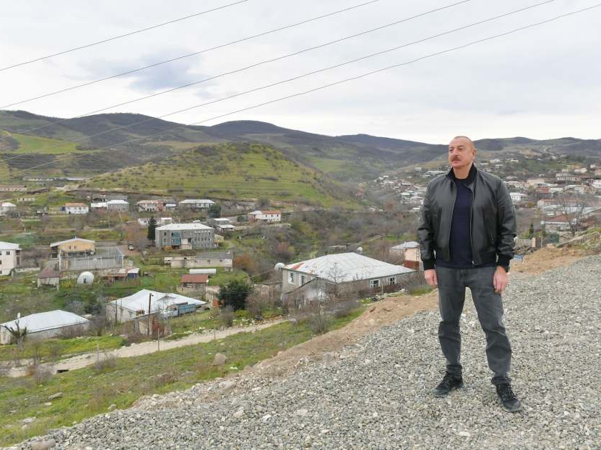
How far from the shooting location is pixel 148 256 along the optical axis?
49791mm

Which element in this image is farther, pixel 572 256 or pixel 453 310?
pixel 572 256

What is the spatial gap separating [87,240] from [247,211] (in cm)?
2851

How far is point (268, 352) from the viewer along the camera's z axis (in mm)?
8495

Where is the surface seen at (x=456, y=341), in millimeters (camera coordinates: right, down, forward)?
(1343, 1009, 3647)

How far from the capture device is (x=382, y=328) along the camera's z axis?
6064mm

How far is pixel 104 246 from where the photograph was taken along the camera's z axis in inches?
2048

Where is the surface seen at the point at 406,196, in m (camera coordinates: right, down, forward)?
(19.04, -5.21, 76.51)

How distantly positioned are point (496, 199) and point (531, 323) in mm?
3189

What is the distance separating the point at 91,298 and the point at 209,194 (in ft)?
140

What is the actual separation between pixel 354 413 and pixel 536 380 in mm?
1676

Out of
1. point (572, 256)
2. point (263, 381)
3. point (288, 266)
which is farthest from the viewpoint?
point (288, 266)

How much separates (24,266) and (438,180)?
52.5 meters

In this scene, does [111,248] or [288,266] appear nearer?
[288,266]

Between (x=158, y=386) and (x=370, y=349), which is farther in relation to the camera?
(x=158, y=386)

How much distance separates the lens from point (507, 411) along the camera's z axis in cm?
321

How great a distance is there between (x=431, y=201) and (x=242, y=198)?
77.1 meters

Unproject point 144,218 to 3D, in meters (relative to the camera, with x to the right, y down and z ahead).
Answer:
(-22.70, -0.98, 63.11)

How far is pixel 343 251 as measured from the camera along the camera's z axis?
4621 centimetres

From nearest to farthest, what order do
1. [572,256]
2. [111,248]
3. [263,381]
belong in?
1. [263,381]
2. [572,256]
3. [111,248]

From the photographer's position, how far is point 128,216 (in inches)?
2609

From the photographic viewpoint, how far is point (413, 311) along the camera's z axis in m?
6.91

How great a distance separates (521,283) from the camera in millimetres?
8476
